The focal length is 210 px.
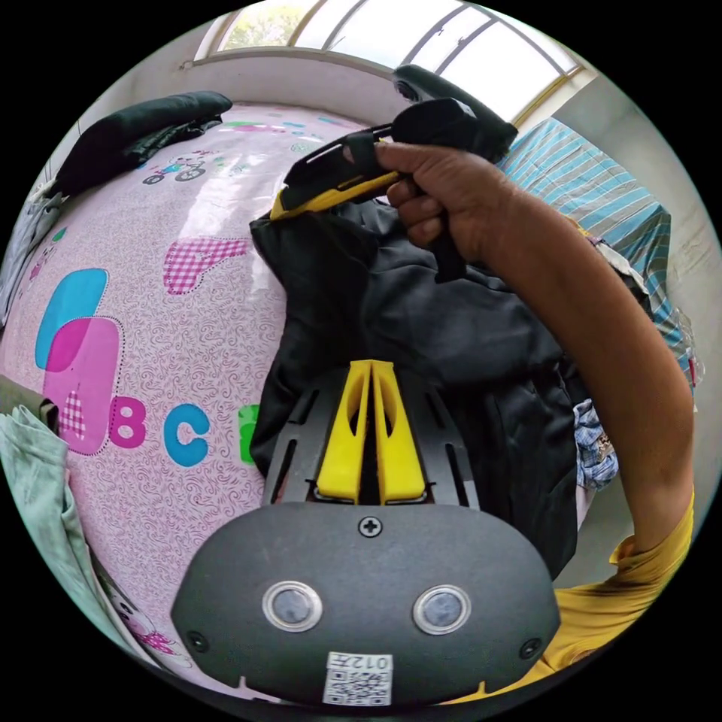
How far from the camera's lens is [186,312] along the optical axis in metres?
0.15

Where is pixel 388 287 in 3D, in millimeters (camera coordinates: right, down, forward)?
(25, -79, 204)

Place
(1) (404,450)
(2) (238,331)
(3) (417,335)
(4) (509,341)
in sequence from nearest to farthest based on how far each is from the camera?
(1) (404,450) < (2) (238,331) < (3) (417,335) < (4) (509,341)

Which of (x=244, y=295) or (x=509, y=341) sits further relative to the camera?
(x=509, y=341)

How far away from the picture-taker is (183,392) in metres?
0.13

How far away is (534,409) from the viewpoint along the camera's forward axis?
28.4cm

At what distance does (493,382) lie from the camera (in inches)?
9.48

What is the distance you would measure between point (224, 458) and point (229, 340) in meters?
0.09

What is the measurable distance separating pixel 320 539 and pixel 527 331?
436mm

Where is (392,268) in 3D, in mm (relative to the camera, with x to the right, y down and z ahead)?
(33, -110, 224)

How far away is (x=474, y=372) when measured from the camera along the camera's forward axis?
21.9cm

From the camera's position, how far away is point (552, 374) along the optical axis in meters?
0.34

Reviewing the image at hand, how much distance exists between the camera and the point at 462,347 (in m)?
0.22

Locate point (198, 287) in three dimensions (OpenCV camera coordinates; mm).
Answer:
(-160, -76, 159)

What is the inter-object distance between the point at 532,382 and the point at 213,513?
0.46 m

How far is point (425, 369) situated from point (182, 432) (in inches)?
8.25

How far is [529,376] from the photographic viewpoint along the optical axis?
0.31 m

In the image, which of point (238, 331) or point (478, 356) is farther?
point (478, 356)

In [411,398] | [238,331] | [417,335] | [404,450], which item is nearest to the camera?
[404,450]

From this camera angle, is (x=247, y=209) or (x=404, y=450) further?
(x=247, y=209)

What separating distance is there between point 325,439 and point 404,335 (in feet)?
0.47

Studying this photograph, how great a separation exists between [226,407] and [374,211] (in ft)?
0.98

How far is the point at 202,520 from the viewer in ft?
0.31
